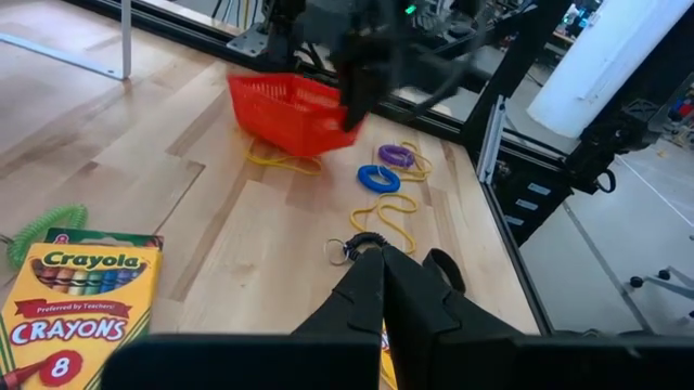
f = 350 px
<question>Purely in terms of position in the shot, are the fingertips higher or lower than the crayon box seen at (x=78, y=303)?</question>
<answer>higher</answer>
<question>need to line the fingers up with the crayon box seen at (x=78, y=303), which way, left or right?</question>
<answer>left</answer>
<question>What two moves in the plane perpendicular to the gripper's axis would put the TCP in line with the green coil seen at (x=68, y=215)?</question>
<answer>22.0 centimetres to the left, 4.4 centimetres down</answer>
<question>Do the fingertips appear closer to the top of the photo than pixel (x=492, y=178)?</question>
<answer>no</answer>
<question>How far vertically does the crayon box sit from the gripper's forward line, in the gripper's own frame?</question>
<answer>7.3 centimetres down</answer>
